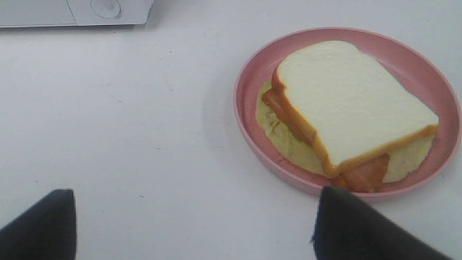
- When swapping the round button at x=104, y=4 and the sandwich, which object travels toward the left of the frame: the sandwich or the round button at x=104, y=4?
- the sandwich
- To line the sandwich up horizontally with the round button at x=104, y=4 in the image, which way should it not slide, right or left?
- right
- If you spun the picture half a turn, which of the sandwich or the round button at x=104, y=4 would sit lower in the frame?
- the round button
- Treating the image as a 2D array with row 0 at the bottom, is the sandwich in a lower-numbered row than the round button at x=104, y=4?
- yes
